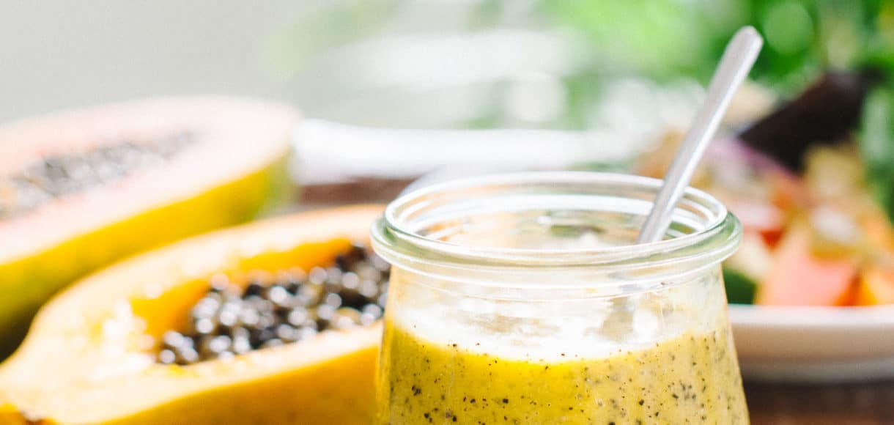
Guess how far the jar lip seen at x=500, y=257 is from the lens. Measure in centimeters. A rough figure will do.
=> 28 cm
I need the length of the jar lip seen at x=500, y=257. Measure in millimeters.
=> 78 mm
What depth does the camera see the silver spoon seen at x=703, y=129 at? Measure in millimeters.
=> 322 mm
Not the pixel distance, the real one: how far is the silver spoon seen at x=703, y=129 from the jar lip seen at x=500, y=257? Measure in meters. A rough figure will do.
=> 0.07 m
